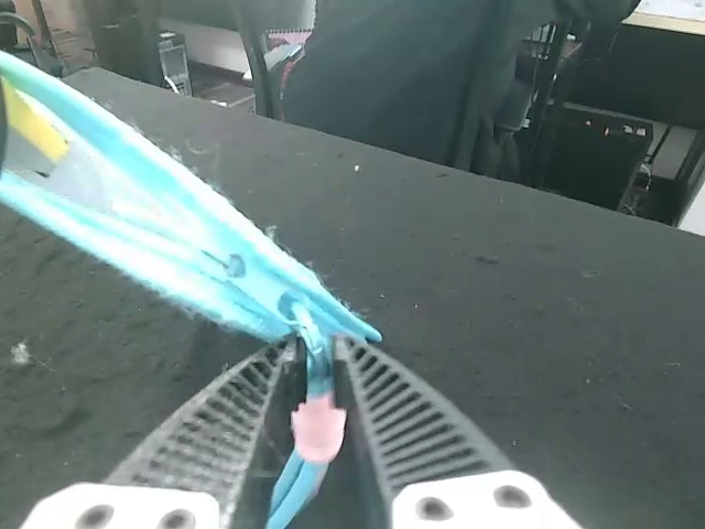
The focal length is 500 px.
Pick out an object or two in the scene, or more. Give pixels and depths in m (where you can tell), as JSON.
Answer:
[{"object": "small pink bead", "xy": [316, 423], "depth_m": 0.127}, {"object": "blue pull cord", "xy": [311, 380]}]

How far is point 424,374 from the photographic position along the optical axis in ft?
0.914

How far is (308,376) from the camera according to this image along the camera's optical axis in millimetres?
126

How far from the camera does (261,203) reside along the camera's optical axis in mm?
406

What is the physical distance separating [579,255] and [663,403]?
0.123 metres

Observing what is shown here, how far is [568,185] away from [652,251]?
3.440 ft

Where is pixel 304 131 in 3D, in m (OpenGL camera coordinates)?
(-0.042, 0.128, -0.502)

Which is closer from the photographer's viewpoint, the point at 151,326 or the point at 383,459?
the point at 383,459

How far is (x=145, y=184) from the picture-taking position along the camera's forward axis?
12.7 centimetres

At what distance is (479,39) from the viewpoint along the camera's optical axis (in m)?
0.637

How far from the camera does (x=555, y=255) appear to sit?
35.9cm

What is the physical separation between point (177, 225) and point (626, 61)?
1334 millimetres

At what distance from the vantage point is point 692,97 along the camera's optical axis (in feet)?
3.890

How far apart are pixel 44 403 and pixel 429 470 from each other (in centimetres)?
24.5

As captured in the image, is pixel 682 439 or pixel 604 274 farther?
pixel 604 274

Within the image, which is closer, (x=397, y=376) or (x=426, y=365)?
(x=397, y=376)

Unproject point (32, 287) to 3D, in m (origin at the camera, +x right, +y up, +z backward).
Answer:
(-0.203, -0.018, -0.326)

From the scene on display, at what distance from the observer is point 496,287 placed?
0.333 meters
